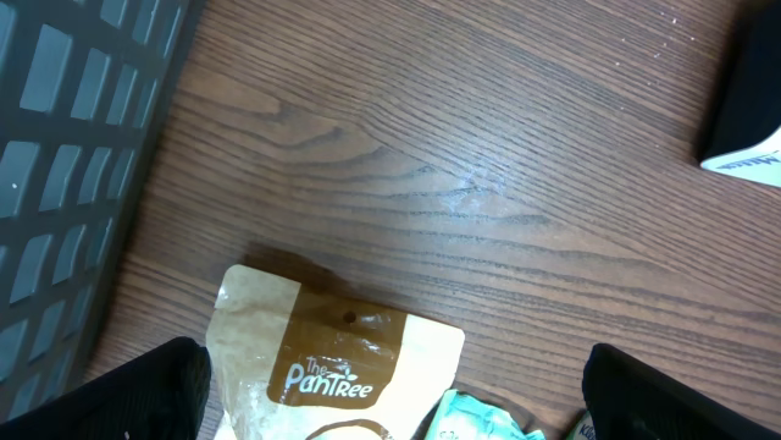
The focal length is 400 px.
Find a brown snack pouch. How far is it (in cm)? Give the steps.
Position in the image: (334, 364)
Endpoints: (206, 343), (431, 407)
Size in pixels = sqrt((431 - 206)^2 + (407 - 343)^2) = 234 px
Real size ≈ 14.3 cm
Depth = focal length * real size / size in pixels = 400 * 14.3 / 234 = 24.4 cm
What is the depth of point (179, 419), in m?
0.088
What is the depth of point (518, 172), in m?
0.256
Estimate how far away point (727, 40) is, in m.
0.255
